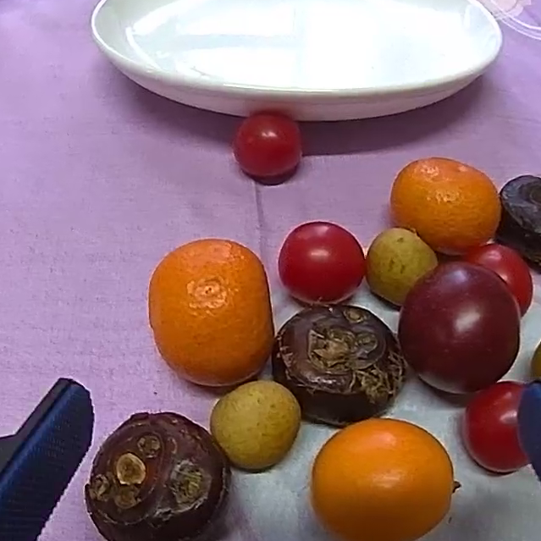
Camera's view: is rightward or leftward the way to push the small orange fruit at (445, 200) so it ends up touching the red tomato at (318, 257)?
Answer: leftward
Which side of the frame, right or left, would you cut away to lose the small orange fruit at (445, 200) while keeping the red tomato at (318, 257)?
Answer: right
